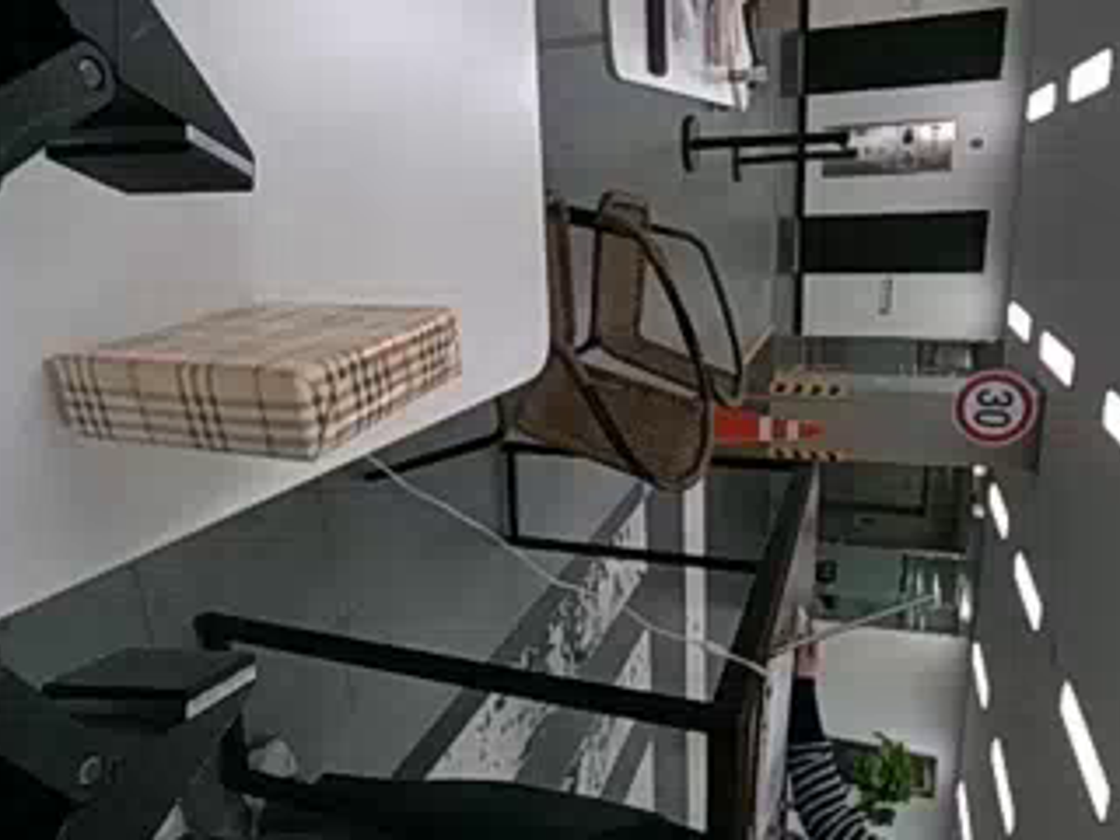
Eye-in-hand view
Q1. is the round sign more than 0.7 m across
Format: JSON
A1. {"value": false}

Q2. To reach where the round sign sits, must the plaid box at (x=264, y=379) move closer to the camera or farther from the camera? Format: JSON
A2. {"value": "farther"}

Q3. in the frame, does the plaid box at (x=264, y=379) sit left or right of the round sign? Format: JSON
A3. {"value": "left"}

